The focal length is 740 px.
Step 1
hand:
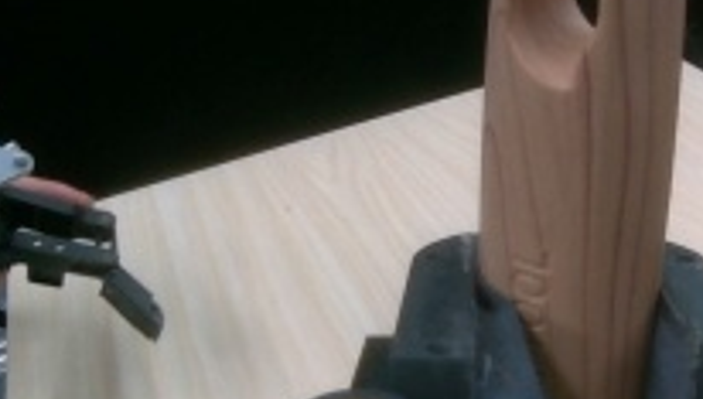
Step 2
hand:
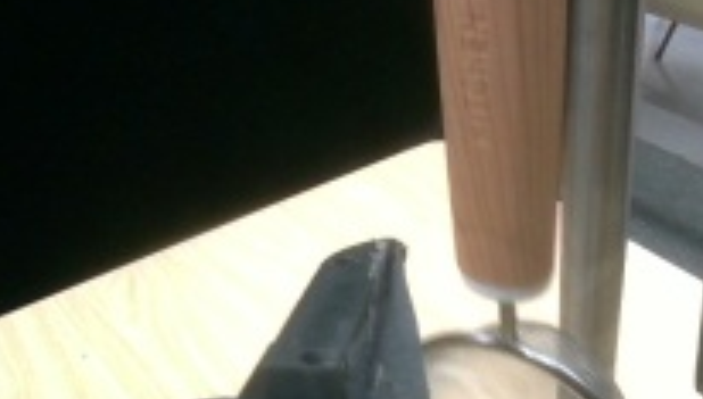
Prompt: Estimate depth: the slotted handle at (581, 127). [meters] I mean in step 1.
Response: 0.075 m

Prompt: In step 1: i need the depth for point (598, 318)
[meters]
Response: 0.082 m

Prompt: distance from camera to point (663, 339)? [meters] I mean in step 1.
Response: 0.081 m

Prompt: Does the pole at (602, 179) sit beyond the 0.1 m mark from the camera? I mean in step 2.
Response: yes

